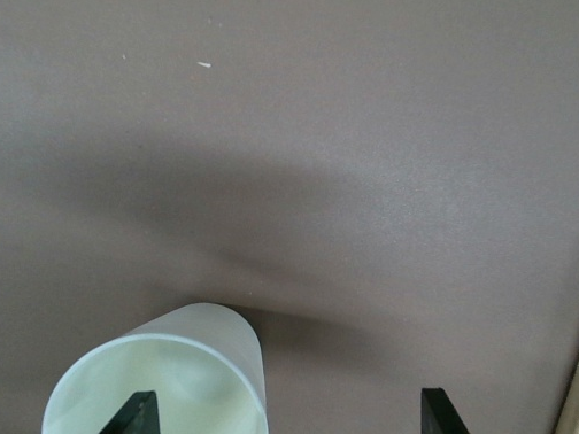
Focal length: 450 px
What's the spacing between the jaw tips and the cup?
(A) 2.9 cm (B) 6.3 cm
(B) 6.3 cm

